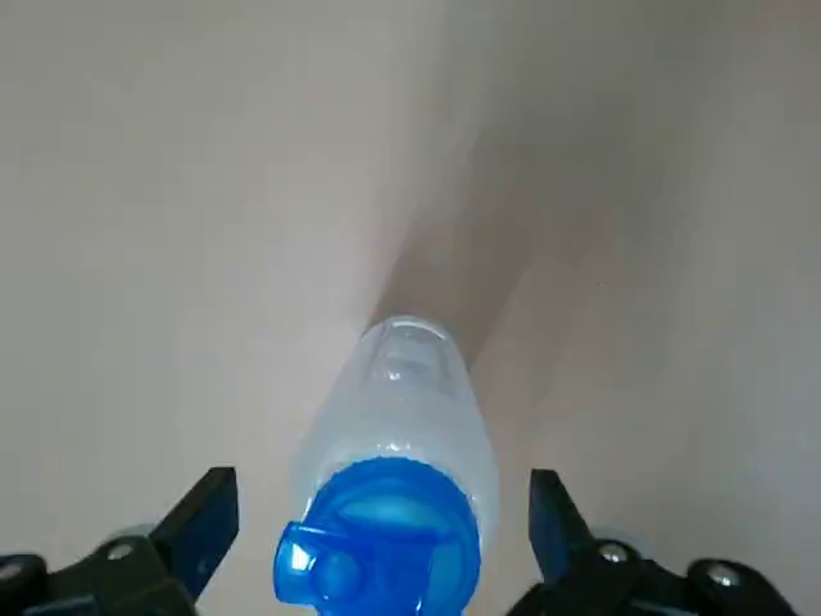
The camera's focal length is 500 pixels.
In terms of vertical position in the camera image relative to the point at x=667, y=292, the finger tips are further down.
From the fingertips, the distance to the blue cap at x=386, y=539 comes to 20mm.
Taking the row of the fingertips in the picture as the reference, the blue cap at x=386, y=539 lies below it.
